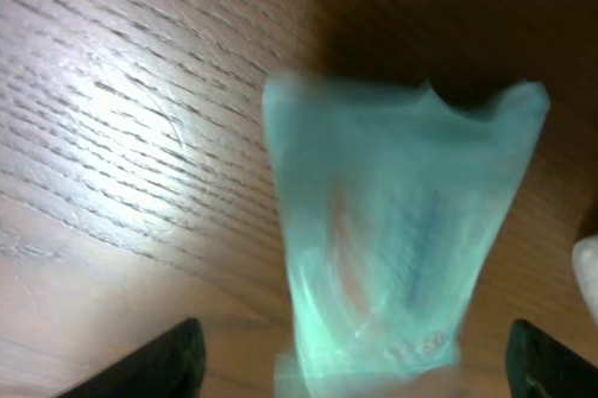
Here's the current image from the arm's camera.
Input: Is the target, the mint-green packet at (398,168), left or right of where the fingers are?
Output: Right.
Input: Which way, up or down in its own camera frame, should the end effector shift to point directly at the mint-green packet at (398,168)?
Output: Up.
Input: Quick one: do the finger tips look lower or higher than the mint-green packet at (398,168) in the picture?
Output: Lower.
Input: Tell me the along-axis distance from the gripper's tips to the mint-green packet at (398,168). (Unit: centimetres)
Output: ~5.4 cm.
